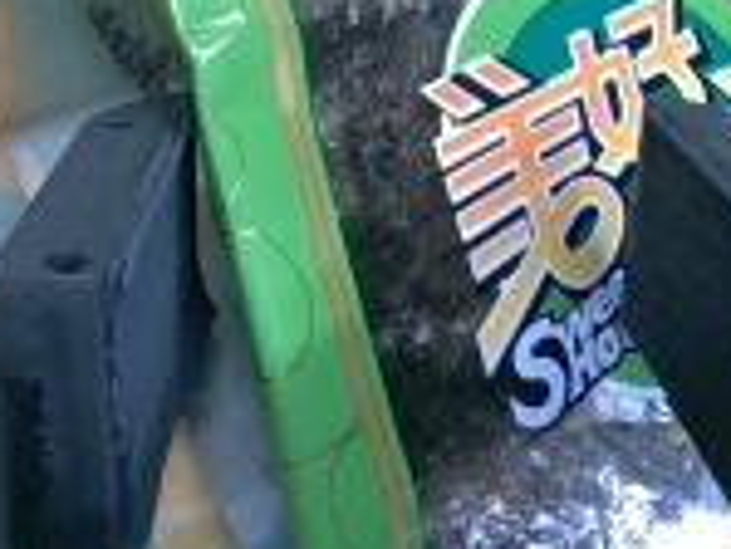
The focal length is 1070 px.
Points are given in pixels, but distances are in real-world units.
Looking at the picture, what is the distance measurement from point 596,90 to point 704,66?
0.051 ft

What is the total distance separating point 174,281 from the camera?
0.271ft

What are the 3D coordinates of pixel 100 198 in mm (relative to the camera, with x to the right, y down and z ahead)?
(-19, -6, 77)

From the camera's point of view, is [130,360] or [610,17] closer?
[130,360]

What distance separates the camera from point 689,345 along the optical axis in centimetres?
8.8

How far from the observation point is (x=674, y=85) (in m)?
0.116

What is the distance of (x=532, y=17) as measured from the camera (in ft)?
0.362

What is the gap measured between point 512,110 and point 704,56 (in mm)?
26

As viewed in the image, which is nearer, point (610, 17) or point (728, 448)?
point (728, 448)

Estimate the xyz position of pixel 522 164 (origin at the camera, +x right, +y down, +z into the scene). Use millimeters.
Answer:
(16, -11, 107)

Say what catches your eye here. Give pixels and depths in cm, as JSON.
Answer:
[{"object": "green seaweed packet", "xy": [537, 85], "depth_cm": 10.9}]

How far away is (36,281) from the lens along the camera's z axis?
0.068 meters

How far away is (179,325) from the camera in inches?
3.33

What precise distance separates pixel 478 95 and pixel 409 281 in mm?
21

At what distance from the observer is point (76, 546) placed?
0.246 feet

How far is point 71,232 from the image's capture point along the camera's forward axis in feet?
0.240

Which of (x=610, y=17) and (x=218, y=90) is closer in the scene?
(x=218, y=90)
